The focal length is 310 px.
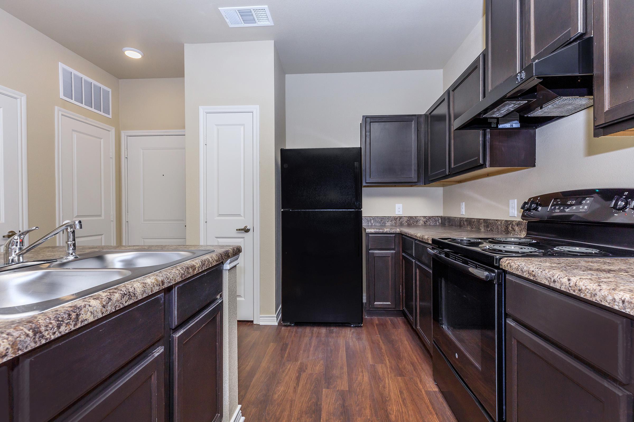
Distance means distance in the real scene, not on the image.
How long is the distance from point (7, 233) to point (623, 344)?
3732mm

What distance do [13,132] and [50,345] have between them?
3.06 metres

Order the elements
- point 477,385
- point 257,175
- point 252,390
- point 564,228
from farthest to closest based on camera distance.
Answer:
point 257,175, point 252,390, point 564,228, point 477,385

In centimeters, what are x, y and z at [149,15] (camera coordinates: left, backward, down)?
(141, -258, -165)

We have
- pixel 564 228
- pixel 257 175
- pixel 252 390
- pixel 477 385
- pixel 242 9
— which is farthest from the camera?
pixel 257 175

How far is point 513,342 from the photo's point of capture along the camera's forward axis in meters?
1.11

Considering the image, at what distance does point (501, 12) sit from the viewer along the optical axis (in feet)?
5.38

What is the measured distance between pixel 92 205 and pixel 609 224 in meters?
4.34

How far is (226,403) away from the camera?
142 cm

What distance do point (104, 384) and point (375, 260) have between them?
102 inches

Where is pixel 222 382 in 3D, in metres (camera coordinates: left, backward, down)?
(0.42, -1.37, 0.77)

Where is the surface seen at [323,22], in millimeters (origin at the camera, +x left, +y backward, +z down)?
(-59, -2664, -1642)

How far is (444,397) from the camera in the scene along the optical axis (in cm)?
178

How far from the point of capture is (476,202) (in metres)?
2.82

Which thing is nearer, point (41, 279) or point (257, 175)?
point (41, 279)

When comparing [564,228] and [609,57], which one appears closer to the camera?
[609,57]

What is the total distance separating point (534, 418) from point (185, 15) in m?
3.35

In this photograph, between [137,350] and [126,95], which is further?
[126,95]

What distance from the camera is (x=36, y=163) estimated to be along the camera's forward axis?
2.82 meters

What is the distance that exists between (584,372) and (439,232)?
1.77 m

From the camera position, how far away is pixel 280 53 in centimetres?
323

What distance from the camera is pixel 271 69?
118 inches

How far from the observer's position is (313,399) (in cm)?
181
